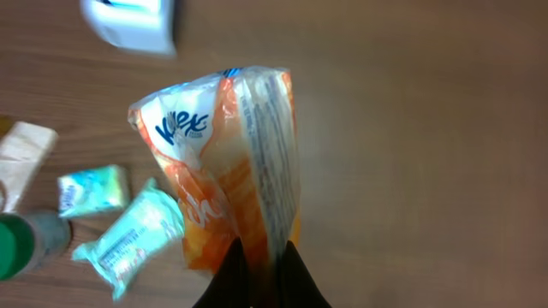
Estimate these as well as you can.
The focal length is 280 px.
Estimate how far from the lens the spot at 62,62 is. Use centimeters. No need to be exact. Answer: 37
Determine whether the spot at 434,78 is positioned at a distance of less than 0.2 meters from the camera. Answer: no
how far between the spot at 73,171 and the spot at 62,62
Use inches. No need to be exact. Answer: 6
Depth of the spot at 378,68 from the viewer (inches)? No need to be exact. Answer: 15
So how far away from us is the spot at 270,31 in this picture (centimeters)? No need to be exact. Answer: 38
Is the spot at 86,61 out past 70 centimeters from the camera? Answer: no
